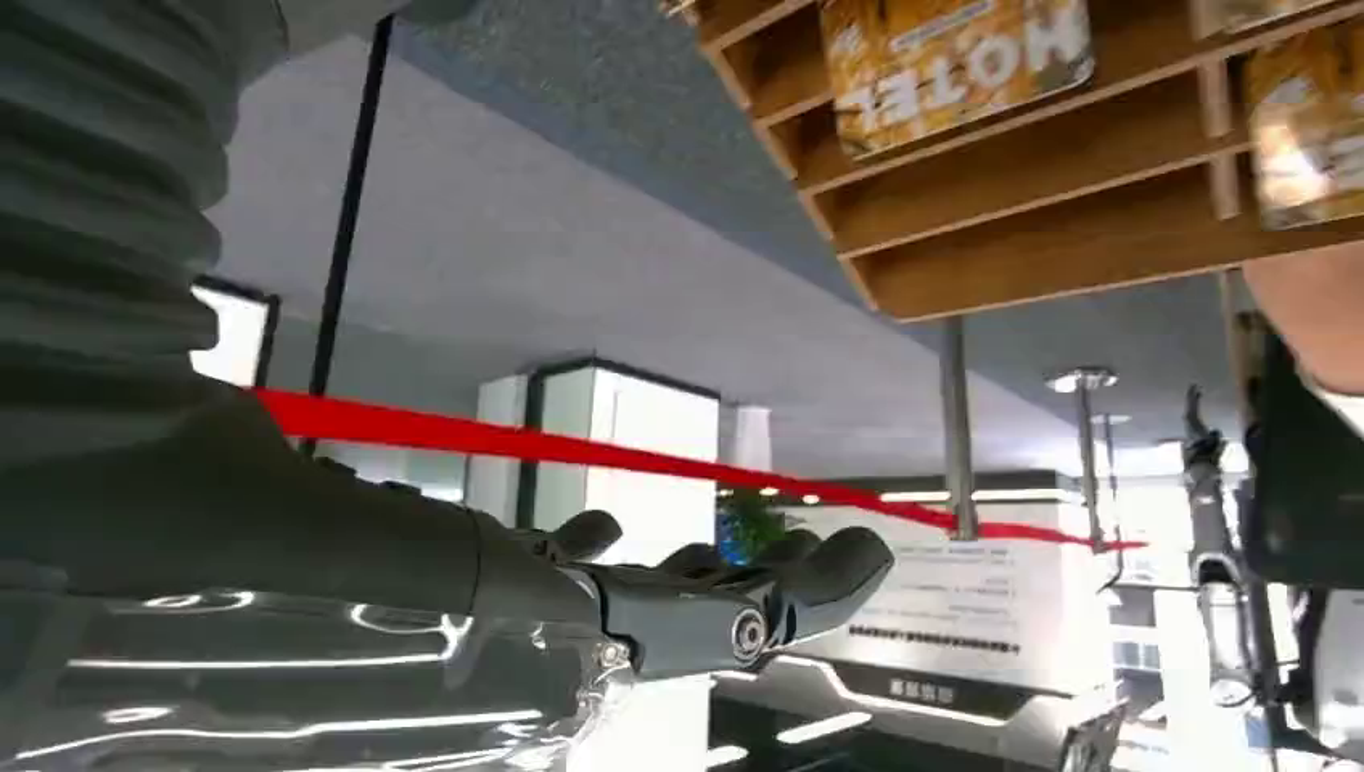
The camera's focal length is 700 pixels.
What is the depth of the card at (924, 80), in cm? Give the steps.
Physical size ≈ 5.5 cm
Opposite edges: (829, 80), (1086, 80)
Size in the image = 1086 − 829 = 257 px
Distance = focal length × physical size ÷ size in the image = 700 × 5.5 ÷ 257 = 15.0 cm
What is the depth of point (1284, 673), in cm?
150.3
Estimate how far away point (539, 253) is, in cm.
222.5
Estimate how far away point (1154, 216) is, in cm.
18.0
